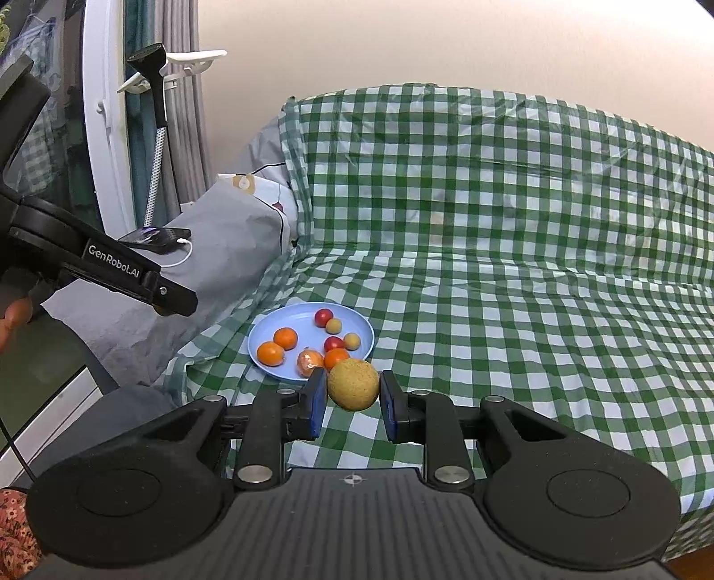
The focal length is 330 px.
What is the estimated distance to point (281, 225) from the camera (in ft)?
2.444

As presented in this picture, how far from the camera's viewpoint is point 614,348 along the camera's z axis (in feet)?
1.506

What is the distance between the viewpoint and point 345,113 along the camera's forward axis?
75.7 centimetres

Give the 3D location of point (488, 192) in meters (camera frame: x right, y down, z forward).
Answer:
(0.321, -0.254, 0.726)

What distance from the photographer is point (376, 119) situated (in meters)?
0.741

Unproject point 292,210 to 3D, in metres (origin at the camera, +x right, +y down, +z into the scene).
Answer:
(-0.151, -0.215, 0.788)

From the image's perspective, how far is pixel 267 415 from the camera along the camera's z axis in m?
0.081

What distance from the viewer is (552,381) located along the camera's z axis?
41.8 cm

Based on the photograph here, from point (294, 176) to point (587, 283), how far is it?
748 millimetres

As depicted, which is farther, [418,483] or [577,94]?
[577,94]

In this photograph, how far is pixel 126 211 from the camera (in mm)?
977

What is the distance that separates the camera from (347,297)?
24.94 inches

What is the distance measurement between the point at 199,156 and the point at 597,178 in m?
1.256

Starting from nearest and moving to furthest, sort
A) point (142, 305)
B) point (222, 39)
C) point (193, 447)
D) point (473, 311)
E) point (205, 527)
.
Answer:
point (205, 527), point (193, 447), point (142, 305), point (473, 311), point (222, 39)

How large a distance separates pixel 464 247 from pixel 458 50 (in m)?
0.569

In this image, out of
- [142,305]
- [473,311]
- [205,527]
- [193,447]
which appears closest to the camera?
[205,527]

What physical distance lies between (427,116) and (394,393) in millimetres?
774

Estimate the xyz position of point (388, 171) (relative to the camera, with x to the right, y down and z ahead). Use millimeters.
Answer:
(82, -308, 766)

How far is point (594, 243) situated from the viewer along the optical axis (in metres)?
0.676

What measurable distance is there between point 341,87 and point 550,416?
3.187ft

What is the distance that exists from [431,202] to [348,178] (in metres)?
0.211

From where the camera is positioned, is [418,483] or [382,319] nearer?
[418,483]

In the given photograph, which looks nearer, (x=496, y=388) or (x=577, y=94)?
(x=496, y=388)
